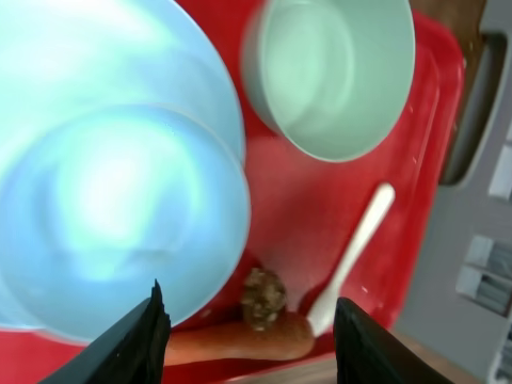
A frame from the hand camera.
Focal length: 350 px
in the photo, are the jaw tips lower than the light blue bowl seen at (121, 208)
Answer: Yes.
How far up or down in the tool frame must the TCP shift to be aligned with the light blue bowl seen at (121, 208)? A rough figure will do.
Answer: The up/down offset of the light blue bowl seen at (121, 208) from the tool axis, in gripper coordinates, is 26 millimeters down.
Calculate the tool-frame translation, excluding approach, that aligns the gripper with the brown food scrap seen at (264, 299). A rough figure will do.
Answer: The sideways and vertical offset from the gripper's axis to the brown food scrap seen at (264, 299) is 10 millimeters to the right and 109 millimeters down.
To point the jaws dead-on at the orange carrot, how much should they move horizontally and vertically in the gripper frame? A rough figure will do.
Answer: Move 14 millimeters to the left and 132 millimeters down to align with the orange carrot.
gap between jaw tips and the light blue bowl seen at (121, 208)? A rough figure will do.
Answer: It's 136 millimeters.
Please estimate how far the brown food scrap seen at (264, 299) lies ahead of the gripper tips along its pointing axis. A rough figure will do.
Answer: 122 millimeters from the fingertips.
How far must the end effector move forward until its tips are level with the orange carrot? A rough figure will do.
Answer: Close to 105 millimeters.
